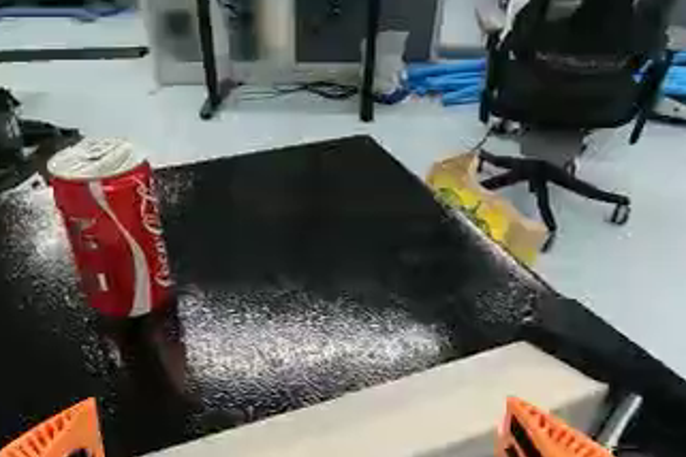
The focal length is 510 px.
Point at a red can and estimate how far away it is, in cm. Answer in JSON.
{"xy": [101, 176], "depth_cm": 28.0}
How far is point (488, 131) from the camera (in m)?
2.628
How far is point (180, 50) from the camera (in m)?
3.114
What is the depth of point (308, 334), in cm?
33.2
